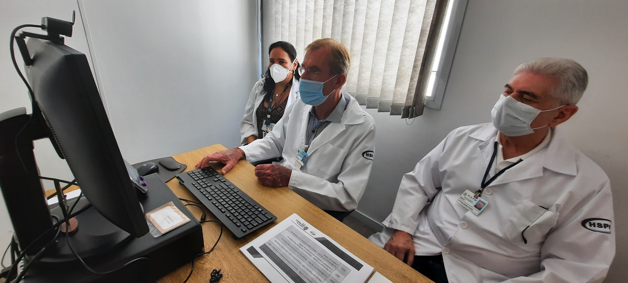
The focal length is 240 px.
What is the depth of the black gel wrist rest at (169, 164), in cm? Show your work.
Edges: (162, 158), (177, 169)
True size ≈ 9.4 cm
Size in pixels = √((177 - 162)² + (169 - 158)²) = 19 px
Distance = focal length × true size / size in pixels = 240 × 9.4 / 19 = 118.7 cm
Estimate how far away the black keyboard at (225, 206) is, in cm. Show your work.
Edges: (182, 172), (256, 229)
True size ≈ 36.0 cm
Size in pixels = √((256 - 182)² + (229 - 172)²) = 93 px
Distance = focal length × true size / size in pixels = 240 × 36.0 / 93 = 92.9 cm
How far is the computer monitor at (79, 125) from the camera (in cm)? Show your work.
Edges: (48, 41), (117, 226)
True size ≈ 34.6 cm
Size in pixels = √((117 - 48)² + (226 - 41)²) = 197 px
Distance = focal length × true size / size in pixels = 240 × 34.6 / 197 = 42.2 cm
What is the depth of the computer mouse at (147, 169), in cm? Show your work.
Edges: (137, 171), (157, 165)
True size ≈ 9.6 cm
Size in pixels = √((157 - 137)² + (171 - 165)²) = 21 px
Distance = focal length × true size / size in pixels = 240 × 9.6 / 21 = 109.7 cm
